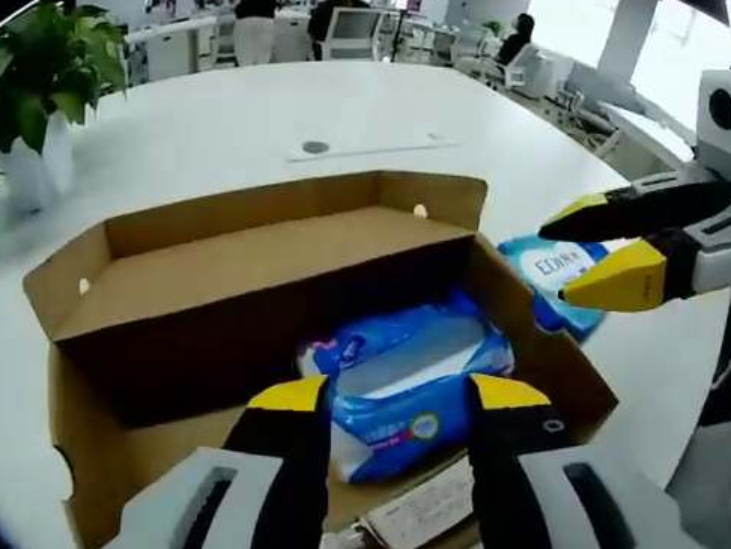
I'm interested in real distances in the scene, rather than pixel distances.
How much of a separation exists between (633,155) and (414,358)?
122.96 inches

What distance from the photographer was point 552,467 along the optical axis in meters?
0.053

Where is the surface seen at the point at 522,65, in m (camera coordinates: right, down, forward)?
(1.614, -2.172, 2.499)

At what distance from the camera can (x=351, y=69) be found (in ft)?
2.524

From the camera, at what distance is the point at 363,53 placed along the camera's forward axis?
216.4cm

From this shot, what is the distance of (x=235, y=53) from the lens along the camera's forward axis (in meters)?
2.033

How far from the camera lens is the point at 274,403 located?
0.285ft

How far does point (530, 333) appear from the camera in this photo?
182mm

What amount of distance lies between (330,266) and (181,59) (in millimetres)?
3027

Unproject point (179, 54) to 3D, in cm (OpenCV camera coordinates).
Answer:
(-170.3, -180.8, 191.7)

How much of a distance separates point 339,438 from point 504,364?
0.113 m

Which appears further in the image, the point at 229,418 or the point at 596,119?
the point at 596,119

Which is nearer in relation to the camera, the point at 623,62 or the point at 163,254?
the point at 163,254

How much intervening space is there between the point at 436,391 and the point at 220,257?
170mm

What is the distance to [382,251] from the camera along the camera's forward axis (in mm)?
192

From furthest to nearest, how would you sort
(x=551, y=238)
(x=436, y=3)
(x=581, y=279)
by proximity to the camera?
(x=436, y=3) → (x=551, y=238) → (x=581, y=279)

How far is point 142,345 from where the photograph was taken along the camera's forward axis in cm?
14.4

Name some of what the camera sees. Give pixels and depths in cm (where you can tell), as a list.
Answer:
- blue soft pack (412,378): 16.9 cm
- potted plant (21,78)
- open shoe box (271,256): 20.8 cm
